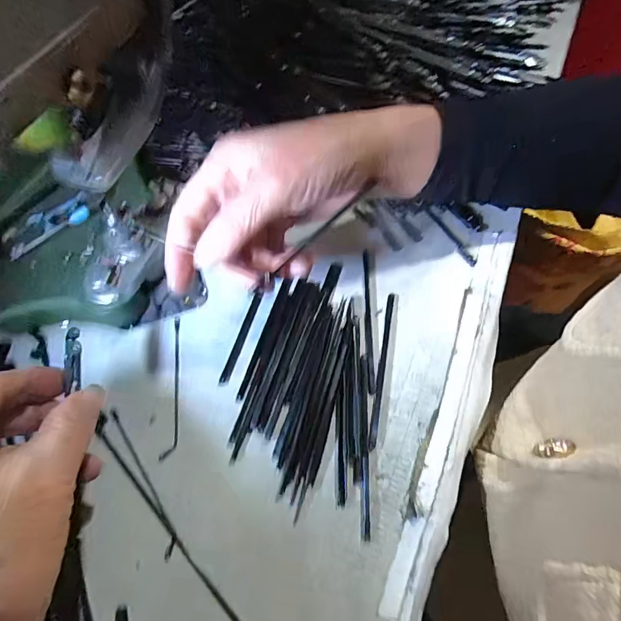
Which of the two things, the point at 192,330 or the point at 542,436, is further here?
the point at 192,330

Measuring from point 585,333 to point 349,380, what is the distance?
0.13 metres

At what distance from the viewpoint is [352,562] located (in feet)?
0.67

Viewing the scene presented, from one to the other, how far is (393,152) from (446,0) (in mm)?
286

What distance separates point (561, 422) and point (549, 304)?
522 millimetres

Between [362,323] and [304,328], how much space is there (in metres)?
0.04

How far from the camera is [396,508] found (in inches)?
8.43

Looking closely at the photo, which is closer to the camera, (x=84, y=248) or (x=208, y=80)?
(x=84, y=248)

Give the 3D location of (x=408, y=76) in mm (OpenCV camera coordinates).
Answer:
(78, -186, 321)

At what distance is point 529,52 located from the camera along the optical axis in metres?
0.38

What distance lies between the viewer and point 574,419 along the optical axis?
0.21 meters

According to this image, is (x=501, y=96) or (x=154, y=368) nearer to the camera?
(x=154, y=368)

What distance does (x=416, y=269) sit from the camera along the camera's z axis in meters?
0.28

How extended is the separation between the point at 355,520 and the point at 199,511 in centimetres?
8.3

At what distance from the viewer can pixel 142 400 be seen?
243 mm

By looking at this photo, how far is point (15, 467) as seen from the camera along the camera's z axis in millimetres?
142

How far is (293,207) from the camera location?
20.5cm

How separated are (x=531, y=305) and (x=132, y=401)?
640 mm

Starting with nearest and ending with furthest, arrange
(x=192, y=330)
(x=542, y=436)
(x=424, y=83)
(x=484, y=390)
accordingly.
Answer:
1. (x=542, y=436)
2. (x=484, y=390)
3. (x=192, y=330)
4. (x=424, y=83)

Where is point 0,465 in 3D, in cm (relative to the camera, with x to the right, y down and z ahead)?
(-10.7, 5.3, 13.9)

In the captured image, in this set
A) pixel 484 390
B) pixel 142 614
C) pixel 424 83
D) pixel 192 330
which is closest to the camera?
pixel 142 614

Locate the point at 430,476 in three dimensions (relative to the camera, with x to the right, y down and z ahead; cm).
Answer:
(6.3, 8.8, 21.3)

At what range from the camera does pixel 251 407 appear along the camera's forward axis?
238 millimetres
